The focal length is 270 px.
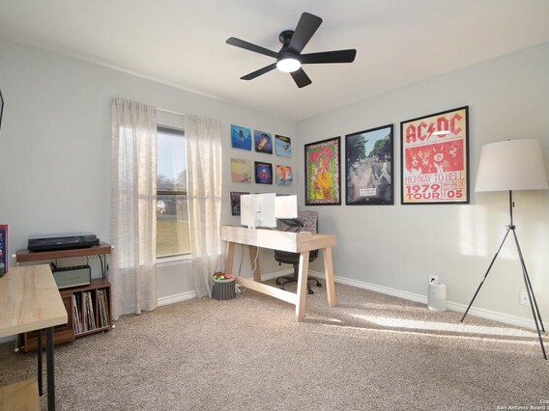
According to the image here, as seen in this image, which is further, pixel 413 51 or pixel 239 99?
pixel 239 99

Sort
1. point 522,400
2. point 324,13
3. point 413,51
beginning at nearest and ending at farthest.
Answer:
1. point 522,400
2. point 324,13
3. point 413,51

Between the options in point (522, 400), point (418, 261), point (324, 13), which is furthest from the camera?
point (418, 261)

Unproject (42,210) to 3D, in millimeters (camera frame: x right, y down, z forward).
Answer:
(-2036, 47, 2365)

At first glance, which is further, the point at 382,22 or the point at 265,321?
the point at 265,321

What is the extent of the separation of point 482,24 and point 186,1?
7.36 ft

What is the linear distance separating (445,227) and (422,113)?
129cm

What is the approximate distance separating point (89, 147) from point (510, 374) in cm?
380

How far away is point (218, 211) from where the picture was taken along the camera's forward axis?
3.42 meters

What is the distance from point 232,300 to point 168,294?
2.39 ft

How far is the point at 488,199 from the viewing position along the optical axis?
267cm

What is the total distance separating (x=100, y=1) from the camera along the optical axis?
1855mm

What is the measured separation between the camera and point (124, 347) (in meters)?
2.12

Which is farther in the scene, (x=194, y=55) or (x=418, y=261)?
(x=418, y=261)

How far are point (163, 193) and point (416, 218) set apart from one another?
9.58 ft

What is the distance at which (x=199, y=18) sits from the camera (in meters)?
2.05

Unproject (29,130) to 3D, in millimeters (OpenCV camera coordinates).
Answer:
(-2109, -644, 2323)

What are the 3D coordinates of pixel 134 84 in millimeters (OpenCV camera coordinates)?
(-1486, -1289, 2883)

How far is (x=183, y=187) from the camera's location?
327 centimetres

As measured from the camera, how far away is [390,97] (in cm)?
337

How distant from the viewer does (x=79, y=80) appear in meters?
2.56

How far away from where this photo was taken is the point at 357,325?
253 cm

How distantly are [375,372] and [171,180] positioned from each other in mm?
2731
